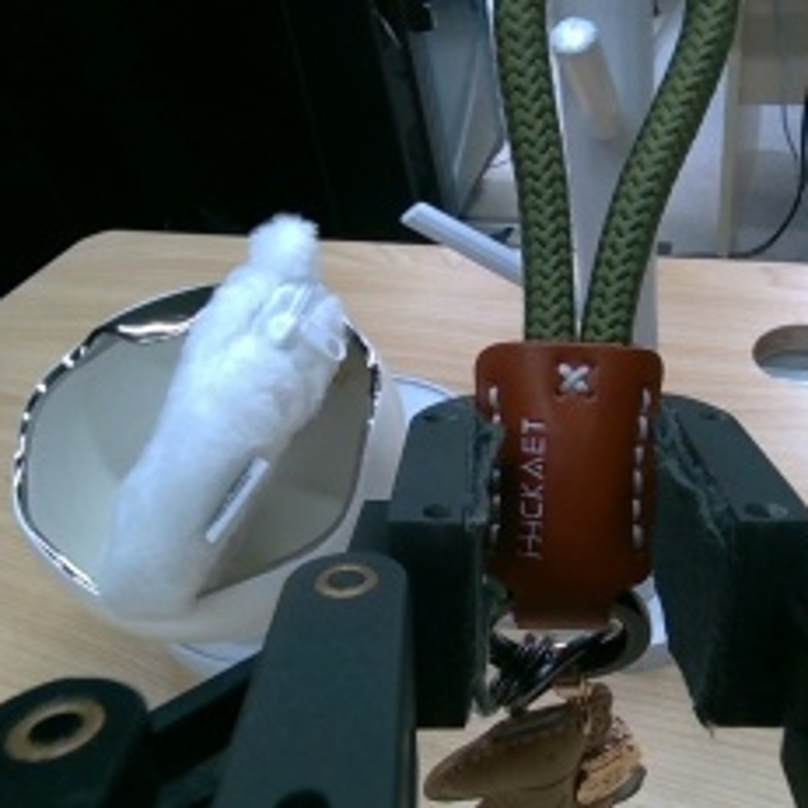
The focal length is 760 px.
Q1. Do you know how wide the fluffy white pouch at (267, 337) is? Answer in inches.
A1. 1.3 in

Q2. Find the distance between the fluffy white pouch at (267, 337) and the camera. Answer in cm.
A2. 21.3 cm

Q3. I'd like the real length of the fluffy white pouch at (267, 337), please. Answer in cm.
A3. 12.3 cm

